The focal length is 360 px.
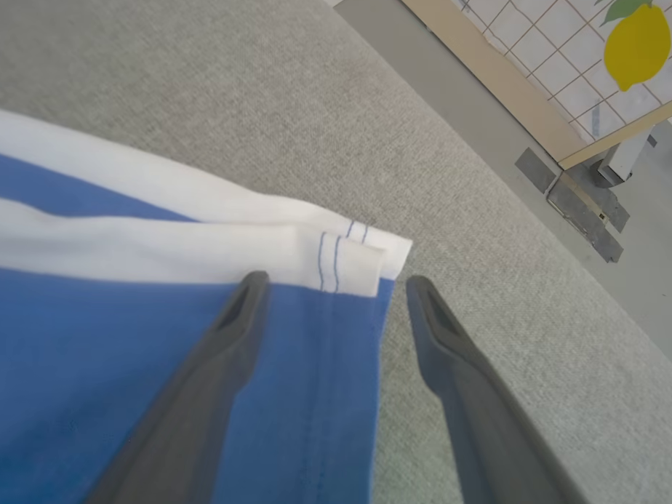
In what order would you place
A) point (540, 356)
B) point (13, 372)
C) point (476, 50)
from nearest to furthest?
1. point (13, 372)
2. point (540, 356)
3. point (476, 50)

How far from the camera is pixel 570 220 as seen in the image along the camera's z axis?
635 millimetres

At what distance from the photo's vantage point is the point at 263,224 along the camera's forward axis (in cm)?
10.9

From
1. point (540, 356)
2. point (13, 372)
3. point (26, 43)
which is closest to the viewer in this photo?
point (13, 372)

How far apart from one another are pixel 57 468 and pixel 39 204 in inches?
2.55

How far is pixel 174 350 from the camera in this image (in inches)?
3.68

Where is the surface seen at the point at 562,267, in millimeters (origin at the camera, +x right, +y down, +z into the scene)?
(98, 7, 157)

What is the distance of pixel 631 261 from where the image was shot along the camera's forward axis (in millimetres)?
659

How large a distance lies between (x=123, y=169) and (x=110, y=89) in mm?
34

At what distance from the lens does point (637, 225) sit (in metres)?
0.675

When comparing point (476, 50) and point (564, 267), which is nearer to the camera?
point (564, 267)

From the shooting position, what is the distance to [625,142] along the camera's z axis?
586 mm

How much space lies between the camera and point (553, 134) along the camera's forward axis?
596 mm

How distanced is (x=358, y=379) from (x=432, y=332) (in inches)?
1.24

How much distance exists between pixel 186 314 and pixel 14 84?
3.52 inches

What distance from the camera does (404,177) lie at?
0.141 metres

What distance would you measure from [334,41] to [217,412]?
146 millimetres

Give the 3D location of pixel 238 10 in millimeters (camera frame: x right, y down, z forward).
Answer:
(-38, -94, 136)

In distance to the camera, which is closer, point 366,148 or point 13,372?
point 13,372

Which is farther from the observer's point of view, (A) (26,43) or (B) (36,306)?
(A) (26,43)

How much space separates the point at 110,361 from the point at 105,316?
0.45 inches

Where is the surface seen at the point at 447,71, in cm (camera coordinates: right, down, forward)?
(19.3, -31.1, 62.0)

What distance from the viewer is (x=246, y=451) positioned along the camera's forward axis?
9.2cm
